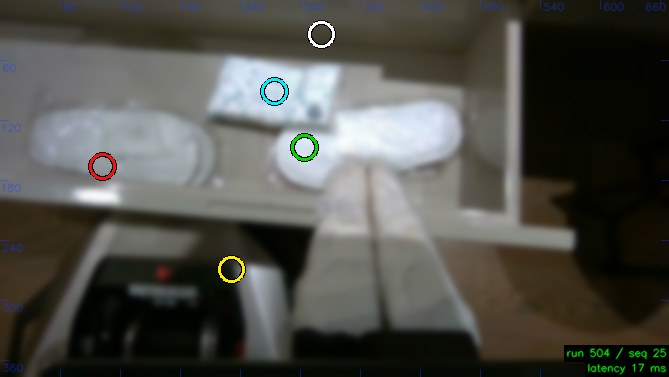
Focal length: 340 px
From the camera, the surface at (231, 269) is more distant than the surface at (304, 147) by 14.3cm.
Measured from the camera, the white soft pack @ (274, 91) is 50.1cm away.
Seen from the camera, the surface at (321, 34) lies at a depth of 52.6cm.
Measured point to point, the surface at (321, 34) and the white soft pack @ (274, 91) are 12.0cm apart.
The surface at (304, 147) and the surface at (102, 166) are 29.7cm apart.
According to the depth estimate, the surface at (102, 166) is 48.7cm from the camera.
